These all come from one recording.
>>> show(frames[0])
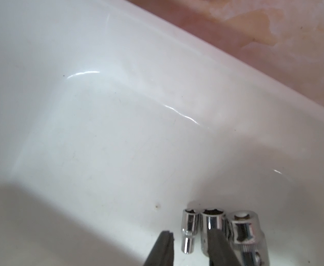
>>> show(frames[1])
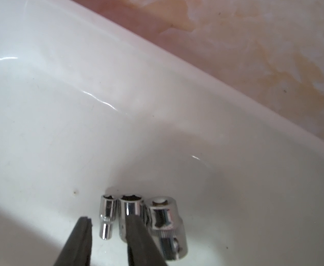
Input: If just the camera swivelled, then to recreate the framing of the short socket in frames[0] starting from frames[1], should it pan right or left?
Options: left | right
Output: left
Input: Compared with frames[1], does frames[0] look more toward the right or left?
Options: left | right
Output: left
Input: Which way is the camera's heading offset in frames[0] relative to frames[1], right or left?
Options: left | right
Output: left
